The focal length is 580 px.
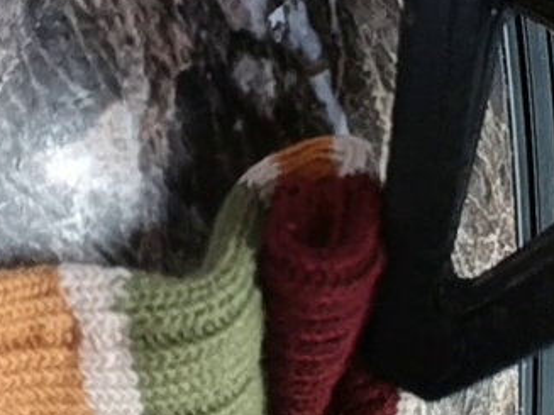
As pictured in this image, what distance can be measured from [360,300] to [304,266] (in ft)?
0.036

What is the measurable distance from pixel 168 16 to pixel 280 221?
31 millimetres

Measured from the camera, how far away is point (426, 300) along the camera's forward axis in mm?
80

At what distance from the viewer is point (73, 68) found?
6.6 centimetres

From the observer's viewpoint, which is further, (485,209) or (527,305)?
(485,209)

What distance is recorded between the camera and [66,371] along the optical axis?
0.059m

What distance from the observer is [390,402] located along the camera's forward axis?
8.6 centimetres

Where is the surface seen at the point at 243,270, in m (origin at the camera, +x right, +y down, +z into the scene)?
(-0.004, 0.007, 0.069)

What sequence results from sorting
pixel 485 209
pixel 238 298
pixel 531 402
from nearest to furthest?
1. pixel 238 298
2. pixel 485 209
3. pixel 531 402

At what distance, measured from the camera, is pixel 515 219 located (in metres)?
0.164

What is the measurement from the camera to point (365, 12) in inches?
4.18

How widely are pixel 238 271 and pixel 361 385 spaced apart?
31mm

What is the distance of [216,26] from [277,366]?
0.048 meters

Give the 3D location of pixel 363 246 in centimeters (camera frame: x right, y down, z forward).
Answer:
(1.1, 0.5, 7.6)

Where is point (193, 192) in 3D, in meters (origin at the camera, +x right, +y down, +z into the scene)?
(-0.012, -0.002, 0.081)

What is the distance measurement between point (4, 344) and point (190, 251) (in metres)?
0.031

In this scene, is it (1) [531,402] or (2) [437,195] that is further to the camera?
(1) [531,402]

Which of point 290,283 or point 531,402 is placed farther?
point 531,402

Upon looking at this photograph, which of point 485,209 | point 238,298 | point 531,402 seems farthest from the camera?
point 531,402

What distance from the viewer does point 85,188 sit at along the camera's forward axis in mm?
69

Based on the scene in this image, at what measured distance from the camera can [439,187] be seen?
73 millimetres

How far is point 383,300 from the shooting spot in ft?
0.272

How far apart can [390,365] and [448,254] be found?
0.81 inches
